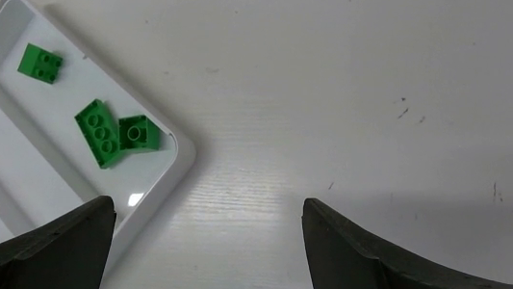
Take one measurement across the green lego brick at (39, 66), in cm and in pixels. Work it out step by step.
True span ≈ 3.1 cm
Edge pixels: (35, 78), (46, 51)
Apparent span = √((46 − 35)² + (78 − 51)²) = 29 px
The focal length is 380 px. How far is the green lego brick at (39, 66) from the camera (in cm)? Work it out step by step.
Depth = focal length × true span ÷ apparent span = 380 × 3.1 ÷ 29 = 40.6 cm
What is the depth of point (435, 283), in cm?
6.8
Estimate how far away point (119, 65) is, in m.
0.388
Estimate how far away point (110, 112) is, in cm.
38.2
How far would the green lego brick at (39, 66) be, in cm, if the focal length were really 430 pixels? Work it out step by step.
Depth = focal length × true span ÷ apparent span = 430 × 3.1 ÷ 29 = 46.0 cm
